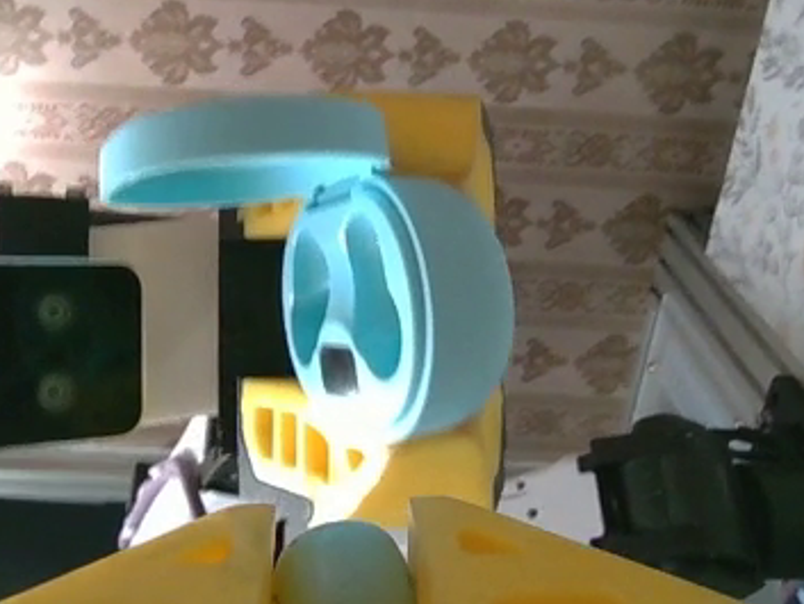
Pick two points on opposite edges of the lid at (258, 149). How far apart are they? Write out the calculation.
Physical span ≈ 4.3 cm
Opposite edges: (99, 169), (386, 133)
Apparent span = √((386 − 99)² + (169 − 133)²) = 289 px
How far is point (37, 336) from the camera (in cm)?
19.6
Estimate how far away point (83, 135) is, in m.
0.737
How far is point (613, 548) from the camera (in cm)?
46.6
